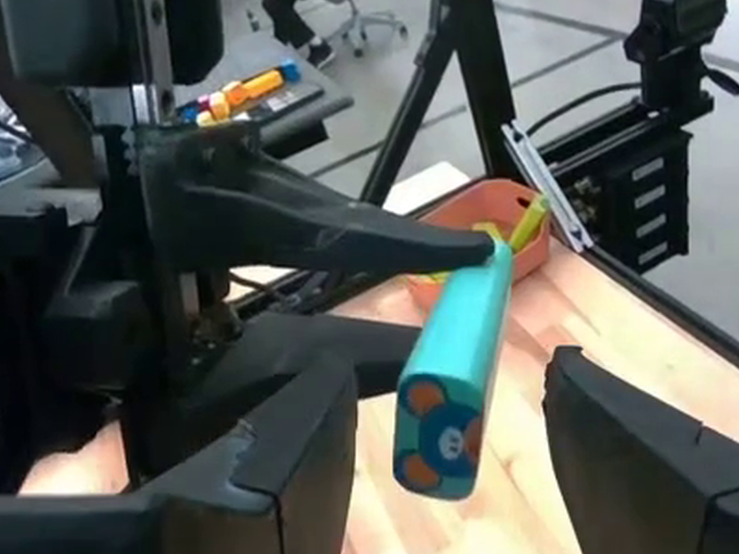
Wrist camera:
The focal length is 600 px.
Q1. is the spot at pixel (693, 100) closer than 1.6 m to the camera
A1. Yes.

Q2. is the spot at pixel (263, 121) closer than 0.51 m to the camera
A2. No.

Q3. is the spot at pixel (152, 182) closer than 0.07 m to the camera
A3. No.

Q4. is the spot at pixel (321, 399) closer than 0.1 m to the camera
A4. Yes.

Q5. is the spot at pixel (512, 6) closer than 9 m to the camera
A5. Yes.

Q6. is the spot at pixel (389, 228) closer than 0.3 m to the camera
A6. Yes.

